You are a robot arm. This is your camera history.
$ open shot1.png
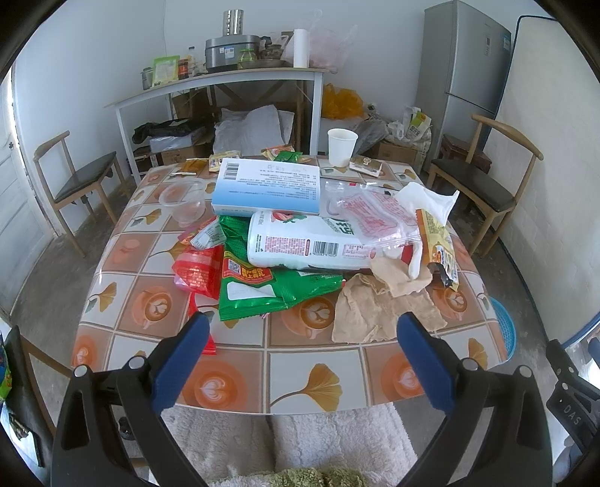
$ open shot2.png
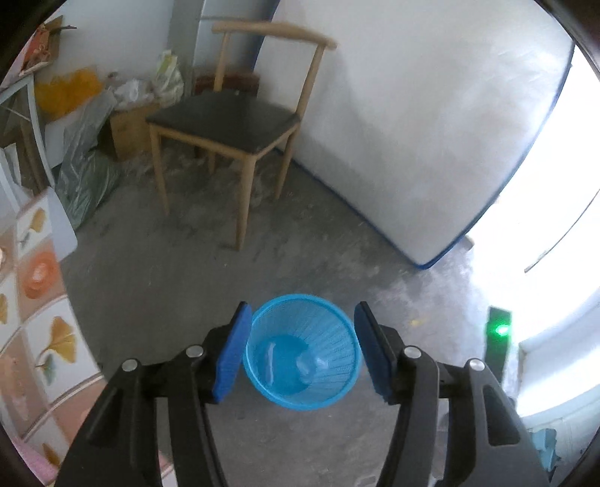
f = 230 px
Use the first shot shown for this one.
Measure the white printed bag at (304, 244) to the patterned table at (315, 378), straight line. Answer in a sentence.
The vector from the white printed bag at (304, 244) to the patterned table at (315, 378) has a length of 14.0 centimeters.

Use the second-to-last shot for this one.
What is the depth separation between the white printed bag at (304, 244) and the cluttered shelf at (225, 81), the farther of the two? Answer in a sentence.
The distance from the camera to the cluttered shelf at (225, 81) exceeds that to the white printed bag at (304, 244) by 51.1 centimeters.

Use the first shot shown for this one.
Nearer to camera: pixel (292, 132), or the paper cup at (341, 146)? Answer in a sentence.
Comparing pixel (292, 132) with the paper cup at (341, 146), the nearer to the camera is the paper cup at (341, 146).

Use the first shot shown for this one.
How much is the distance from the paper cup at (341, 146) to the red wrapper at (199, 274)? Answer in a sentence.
The segment joining the paper cup at (341, 146) and the red wrapper at (199, 274) has a length of 43.7 centimeters.

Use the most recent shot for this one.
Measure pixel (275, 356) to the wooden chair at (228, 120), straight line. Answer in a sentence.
The vector from pixel (275, 356) to the wooden chair at (228, 120) has a length of 66.3 centimeters.

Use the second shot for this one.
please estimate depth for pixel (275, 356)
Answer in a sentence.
From where the picture was taken, pixel (275, 356) is about 58.5 centimeters away.

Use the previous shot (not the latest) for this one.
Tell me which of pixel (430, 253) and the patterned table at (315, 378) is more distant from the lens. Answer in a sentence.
Of pixel (430, 253) and the patterned table at (315, 378), the more remote from the camera is pixel (430, 253).

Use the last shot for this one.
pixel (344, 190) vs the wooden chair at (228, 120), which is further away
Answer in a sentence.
Comparing the wooden chair at (228, 120) and pixel (344, 190), the more distant object is pixel (344, 190).

